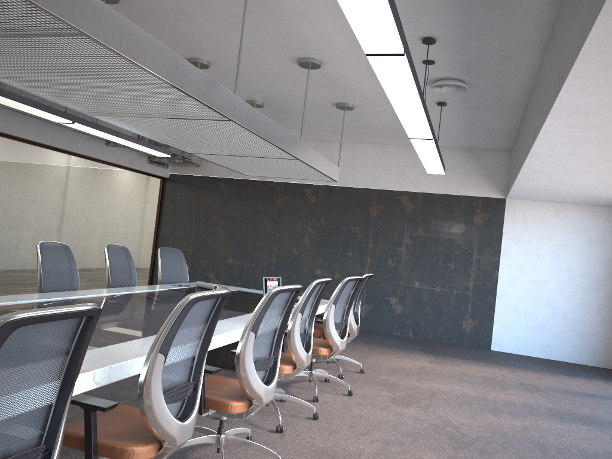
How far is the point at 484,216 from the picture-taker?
8.97 metres

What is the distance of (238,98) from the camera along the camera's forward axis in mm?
4111

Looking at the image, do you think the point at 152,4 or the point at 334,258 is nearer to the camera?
the point at 152,4

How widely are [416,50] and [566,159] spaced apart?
1.88 meters

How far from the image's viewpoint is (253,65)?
5.99 metres

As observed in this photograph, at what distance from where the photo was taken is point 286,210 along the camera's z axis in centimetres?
1005

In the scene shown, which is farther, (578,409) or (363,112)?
(363,112)

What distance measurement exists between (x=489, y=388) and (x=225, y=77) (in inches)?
191

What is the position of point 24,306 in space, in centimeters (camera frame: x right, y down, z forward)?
(-202, 55, 380)

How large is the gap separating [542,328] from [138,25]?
291 inches

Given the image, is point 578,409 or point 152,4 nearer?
point 152,4

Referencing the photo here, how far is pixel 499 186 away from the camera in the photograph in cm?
892

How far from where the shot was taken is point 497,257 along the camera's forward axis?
8.87m

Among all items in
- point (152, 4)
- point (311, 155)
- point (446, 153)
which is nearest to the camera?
point (152, 4)

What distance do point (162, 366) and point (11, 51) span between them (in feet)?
6.72

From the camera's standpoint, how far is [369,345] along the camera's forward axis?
26.1ft

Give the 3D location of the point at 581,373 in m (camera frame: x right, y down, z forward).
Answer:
(3.95, 2.07, 7.60)

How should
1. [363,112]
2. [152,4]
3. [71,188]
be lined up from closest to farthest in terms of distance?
[152,4] < [363,112] < [71,188]

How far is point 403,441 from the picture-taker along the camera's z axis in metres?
4.04

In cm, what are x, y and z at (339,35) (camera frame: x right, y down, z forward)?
(30, -178, 487)

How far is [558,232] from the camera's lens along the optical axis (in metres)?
8.60

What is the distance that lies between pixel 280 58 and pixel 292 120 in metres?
2.81

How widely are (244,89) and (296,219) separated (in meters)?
3.48
